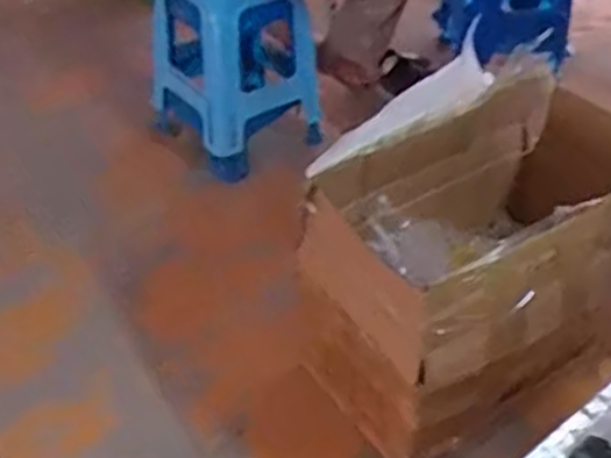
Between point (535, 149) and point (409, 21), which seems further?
point (409, 21)

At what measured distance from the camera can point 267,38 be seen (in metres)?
2.094

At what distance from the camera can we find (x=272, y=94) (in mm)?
2182

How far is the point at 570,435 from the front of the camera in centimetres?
61.7

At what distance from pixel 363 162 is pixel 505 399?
512mm

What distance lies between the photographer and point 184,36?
7.397ft

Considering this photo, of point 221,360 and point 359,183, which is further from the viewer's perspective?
point 221,360

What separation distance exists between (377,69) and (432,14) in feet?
1.441

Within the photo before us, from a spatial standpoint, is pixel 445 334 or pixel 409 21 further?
pixel 409 21

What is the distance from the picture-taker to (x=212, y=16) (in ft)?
6.580

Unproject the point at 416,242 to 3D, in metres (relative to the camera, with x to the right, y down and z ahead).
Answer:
(0.220, 0.027, 1.505)

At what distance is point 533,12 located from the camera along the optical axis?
2535mm

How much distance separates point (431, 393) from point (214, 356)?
24.81 inches

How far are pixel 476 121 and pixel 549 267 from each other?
41.6 centimetres

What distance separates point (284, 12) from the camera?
79.46 inches

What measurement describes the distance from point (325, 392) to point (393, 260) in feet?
1.036

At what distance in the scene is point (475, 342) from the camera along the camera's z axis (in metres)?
1.211

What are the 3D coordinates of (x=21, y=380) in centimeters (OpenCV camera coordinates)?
(-63.0, 33.7, 170.2)

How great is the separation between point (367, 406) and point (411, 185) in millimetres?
449

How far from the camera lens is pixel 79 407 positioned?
63.96 inches

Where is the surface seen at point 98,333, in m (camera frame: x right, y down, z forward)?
(-0.463, 0.233, 1.711)

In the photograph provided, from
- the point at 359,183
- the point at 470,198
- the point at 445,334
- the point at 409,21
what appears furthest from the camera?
the point at 409,21

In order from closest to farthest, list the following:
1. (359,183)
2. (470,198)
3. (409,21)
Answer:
(359,183), (470,198), (409,21)
